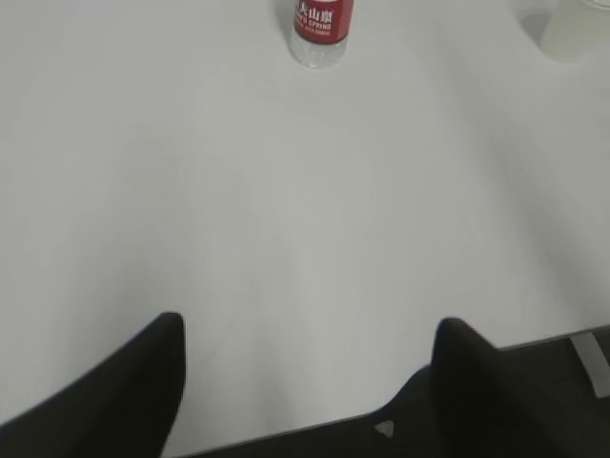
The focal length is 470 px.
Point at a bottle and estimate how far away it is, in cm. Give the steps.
Location: (318, 42)
Edges: (294, 28), (347, 35)
Apparent size = sqrt((347 - 294)^2 + (35 - 28)^2) = 53 px
True size: about 5.2 cm
Depth = focal length * true size / apparent size = 470 * 5.2 / 53 = 46.1 cm
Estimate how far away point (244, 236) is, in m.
0.372
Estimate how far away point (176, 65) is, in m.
0.478
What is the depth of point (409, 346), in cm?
32.9
